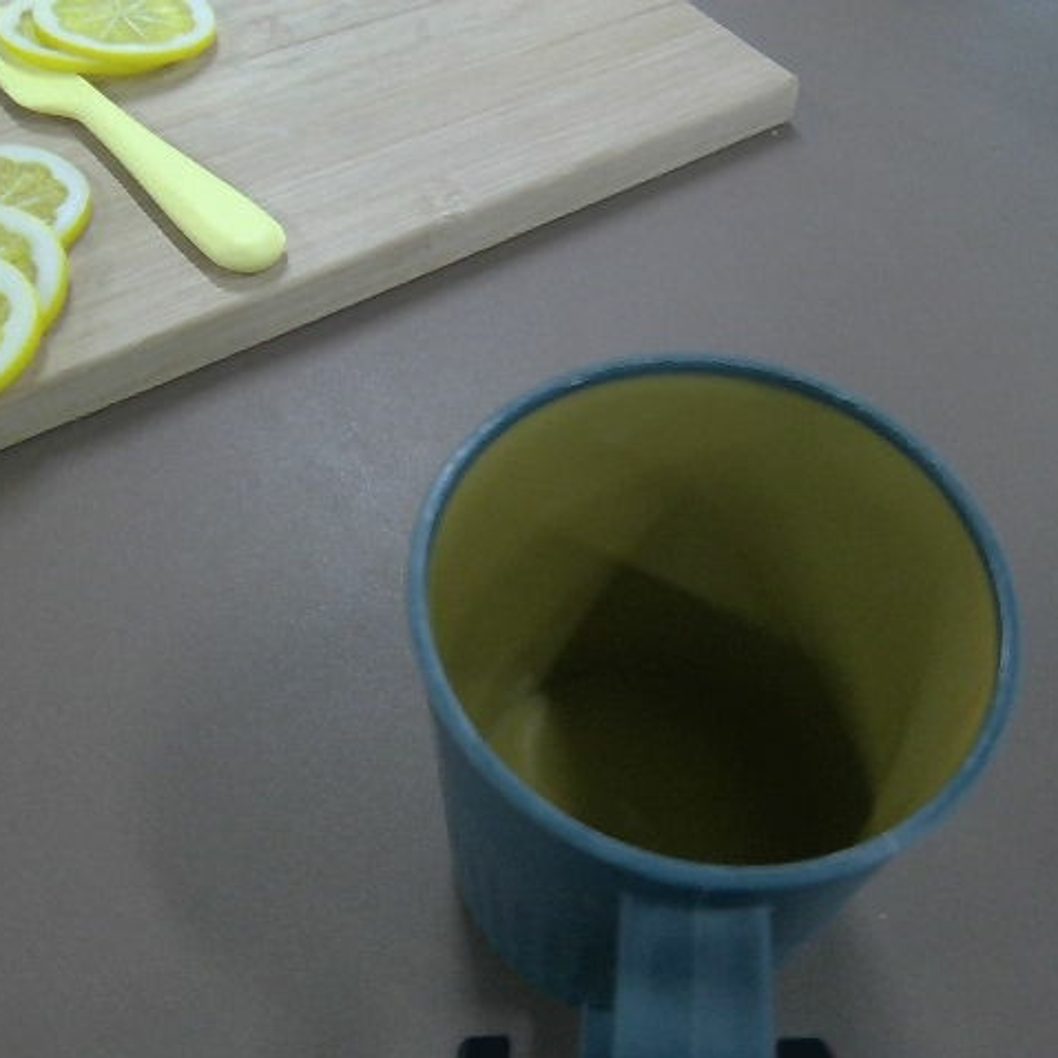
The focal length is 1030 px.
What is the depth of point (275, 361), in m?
0.287
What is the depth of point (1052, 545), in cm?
26.6
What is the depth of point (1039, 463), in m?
0.282
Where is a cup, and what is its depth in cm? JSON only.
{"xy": [711, 607], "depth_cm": 20.3}
